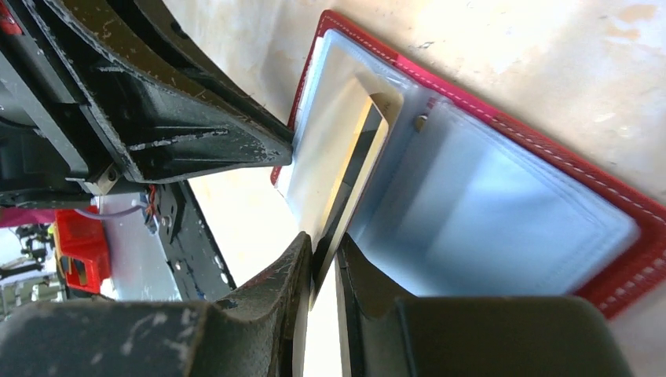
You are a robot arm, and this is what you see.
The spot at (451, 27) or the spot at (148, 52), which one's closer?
spot at (451, 27)
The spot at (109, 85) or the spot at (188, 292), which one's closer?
spot at (109, 85)
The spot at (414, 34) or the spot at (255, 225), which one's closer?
spot at (414, 34)
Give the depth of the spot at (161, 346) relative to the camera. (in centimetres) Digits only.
3.1
